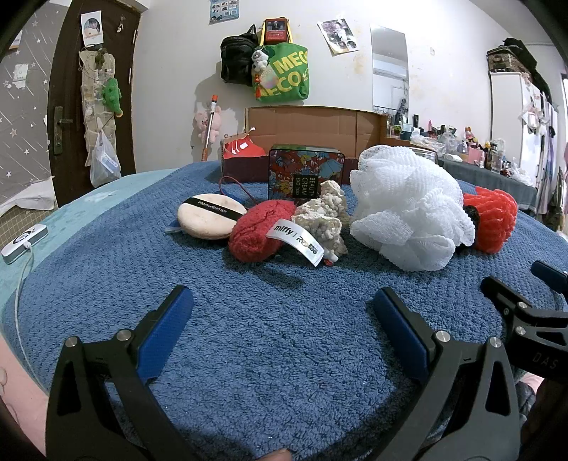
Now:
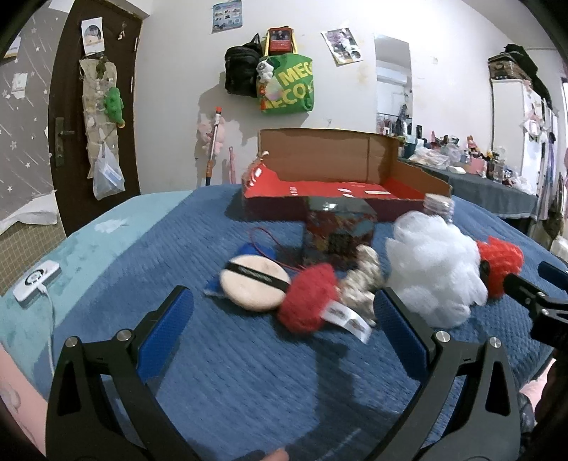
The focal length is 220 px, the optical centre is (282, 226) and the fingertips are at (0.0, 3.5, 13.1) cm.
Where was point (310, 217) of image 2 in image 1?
[273, 156]
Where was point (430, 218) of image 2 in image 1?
[397, 148]
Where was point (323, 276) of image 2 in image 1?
[278, 203]
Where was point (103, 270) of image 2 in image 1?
[83, 226]
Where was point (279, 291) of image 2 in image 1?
[233, 221]
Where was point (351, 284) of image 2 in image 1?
[308, 211]
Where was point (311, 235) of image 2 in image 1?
[274, 175]
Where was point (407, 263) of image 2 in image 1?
[371, 190]
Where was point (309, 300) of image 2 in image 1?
[256, 220]
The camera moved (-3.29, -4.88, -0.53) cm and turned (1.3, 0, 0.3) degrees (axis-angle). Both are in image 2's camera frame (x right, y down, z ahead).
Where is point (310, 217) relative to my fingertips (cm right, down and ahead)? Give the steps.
Match in image 1: (273, 156)
Lens distortion: small
Corrected for the turn = (273, 156) rotated by (-1.3, 0, -0.3) degrees = (273, 162)
Disparity in y = 162 - 217 = -55 px
Pixels from centre = 162 - 226 = -64 px
Depth = (focal length · move down - pixels from centre · move ahead) / disparity = (220 · (-4.88) - (-64) · (-0.53)) / (-55) = (-1073.6 - 33.92) / (-55) = -1107.52 / (-55) = 20.1 cm
Right of the camera = (x - centre x) · depth / focal length = (310 - 282) · 20.1 / 220 = 2.6 cm
Down from the camera = (y - centre y) · depth / focal length = (217 - 226) · 20.1 / 220 = -0.8 cm
Offset = (right, down, depth) - fingertips = (2.6, -0.8, 20.1) - (0.0, 3.5, 13.1) = (2.6, -4.3, 7.0) cm
Would the fingertips close on that exact spot? no
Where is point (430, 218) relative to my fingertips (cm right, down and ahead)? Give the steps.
Match in image 1: (397, 148)
Lens distortion: too large to triangulate
Depth ≈ 14.7 cm
Right of the camera ≈ 11.9 cm
Down from the camera ≈ -0.6 cm
Offset = (right, down, depth) - fingertips = (11.9, -0.6, 14.7) - (0.0, 3.5, 13.1) = (11.9, -4.1, 1.6) cm
Would the fingertips close on that exact spot? no
